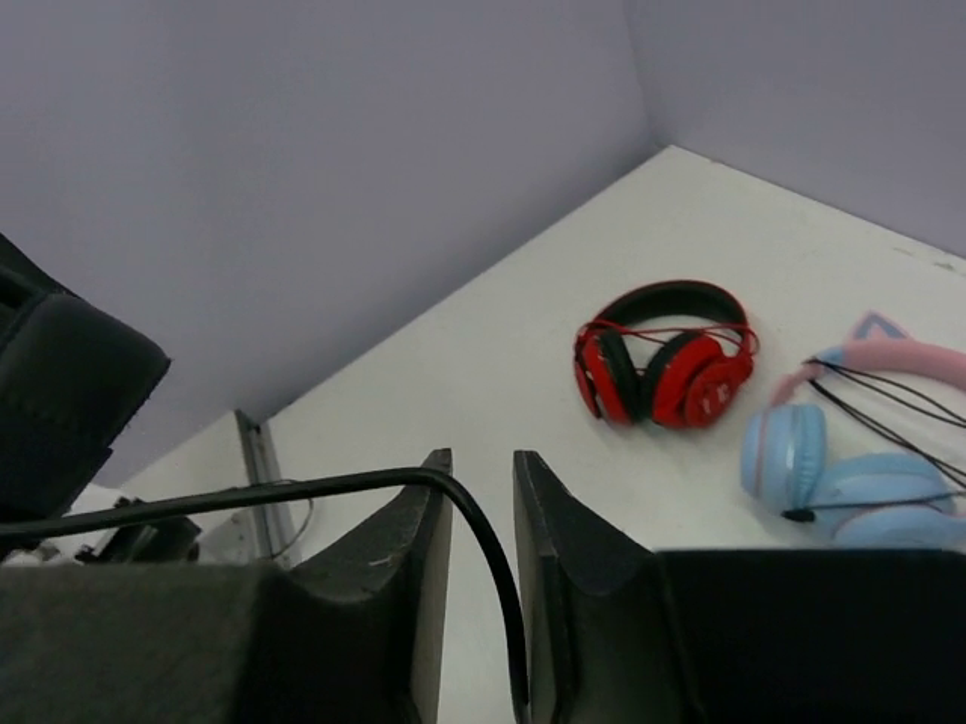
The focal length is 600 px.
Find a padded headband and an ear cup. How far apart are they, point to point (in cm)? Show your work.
Padded headband: pixel (938, 362), depth ≈ 46.8 cm
Ear cup: pixel (782, 448), depth ≈ 41.7 cm
Difference in the image plane ≈ 16.3 cm
Depth difference = 46.8 - 41.7 = 5.1 cm
Straight-line distance = sqrt(difference in the image plane^2 + depth difference^2) = sqrt(16.3^2 + 5.1^2) = 17.1 cm
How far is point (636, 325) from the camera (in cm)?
64.7
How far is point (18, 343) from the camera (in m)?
0.190
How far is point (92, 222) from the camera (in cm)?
63.7
